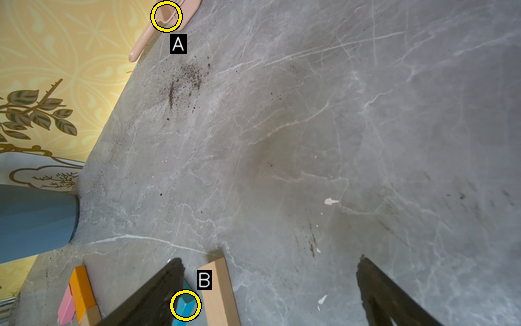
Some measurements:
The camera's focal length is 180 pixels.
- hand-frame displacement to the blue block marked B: 0.09 m to the left, 0.12 m down, 0.05 m forward
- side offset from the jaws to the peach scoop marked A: 0.16 m to the left
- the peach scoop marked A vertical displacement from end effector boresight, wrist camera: 0.15 m up
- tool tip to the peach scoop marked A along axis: 0.29 m
